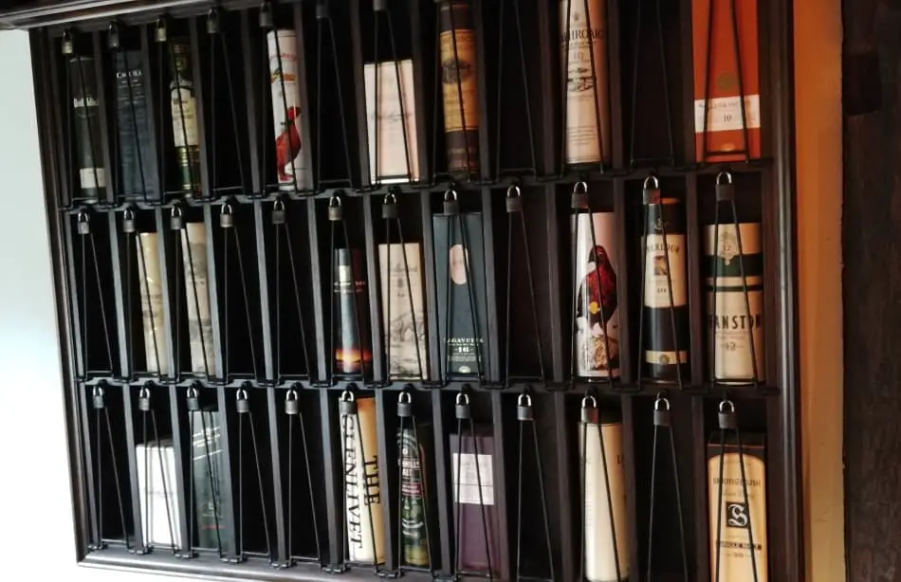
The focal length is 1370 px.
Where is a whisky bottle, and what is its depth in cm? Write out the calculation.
Pixel: (661, 295)
Edge pixels: (665, 198), (667, 378)
Span in pixels = √((667 − 665)² + (378 − 198)²) = 180 px
Physical span ≈ 31.0 cm
Distance = focal length × physical span / span in pixels = 1370 × 31.0 / 180 = 235.9 cm
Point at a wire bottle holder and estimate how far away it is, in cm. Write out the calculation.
Pixel: (526, 258)
Edge pixels: (512, 187), (526, 380)
Span in pixels = √((526 − 512)² + (380 − 187)²) = 194 px
Physical span ≈ 34.1 cm
Distance = focal length × physical span / span in pixels = 1370 × 34.1 / 194 = 240.8 cm
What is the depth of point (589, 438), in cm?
241.5
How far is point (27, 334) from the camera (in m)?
2.943
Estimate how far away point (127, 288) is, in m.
2.708
